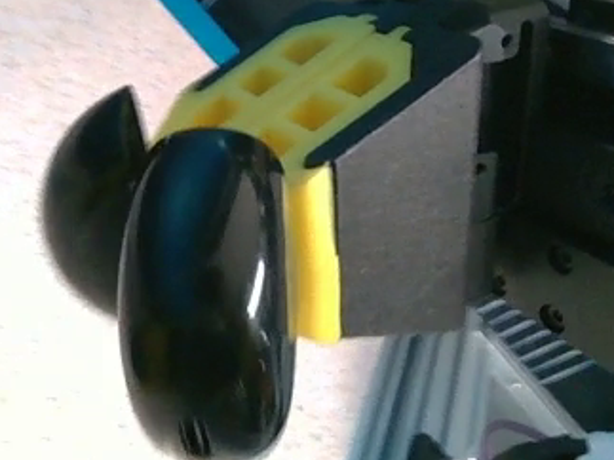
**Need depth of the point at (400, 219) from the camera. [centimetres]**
13.1 cm.

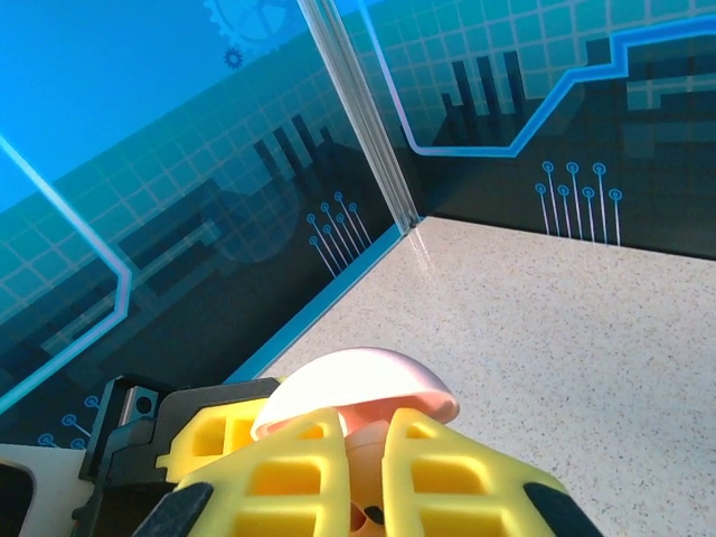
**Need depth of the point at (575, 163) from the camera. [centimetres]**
60.9 cm.

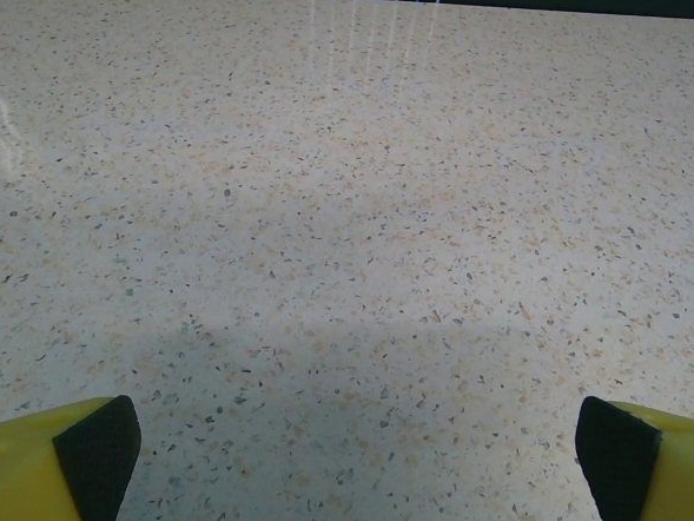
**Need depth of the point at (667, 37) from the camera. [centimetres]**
39.0 cm.

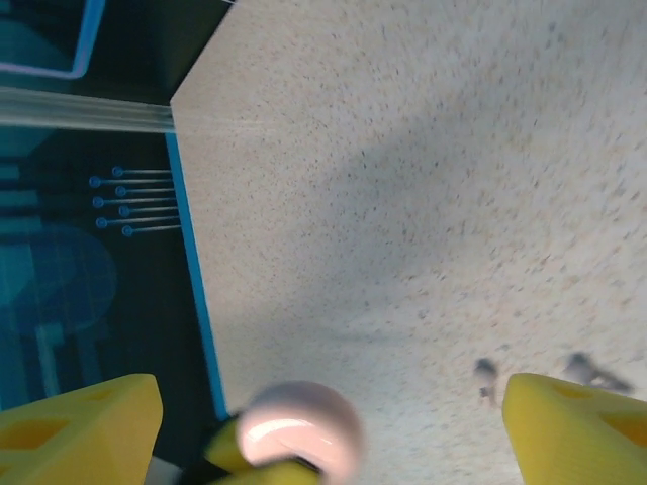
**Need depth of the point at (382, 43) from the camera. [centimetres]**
33.3 cm.

